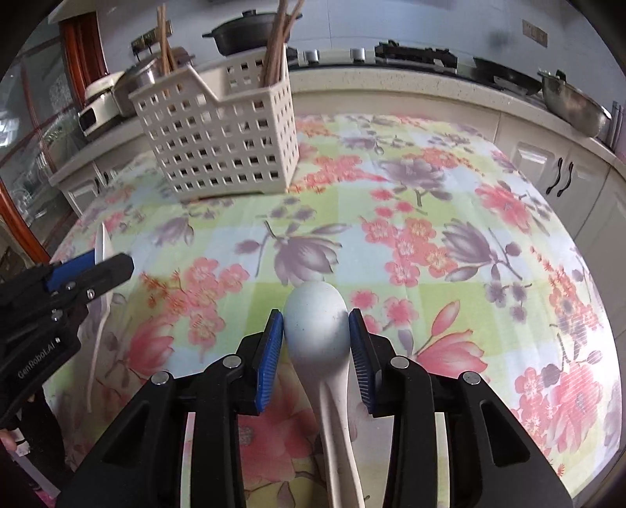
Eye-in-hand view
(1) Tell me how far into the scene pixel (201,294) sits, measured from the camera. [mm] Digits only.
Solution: 168
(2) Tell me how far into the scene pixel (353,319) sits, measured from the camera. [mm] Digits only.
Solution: 113
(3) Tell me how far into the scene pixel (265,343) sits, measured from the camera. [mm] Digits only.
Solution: 91
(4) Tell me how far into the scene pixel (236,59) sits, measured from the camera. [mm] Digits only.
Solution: 185
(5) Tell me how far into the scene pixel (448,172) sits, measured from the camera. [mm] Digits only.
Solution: 247
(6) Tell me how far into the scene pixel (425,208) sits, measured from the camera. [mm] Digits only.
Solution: 206
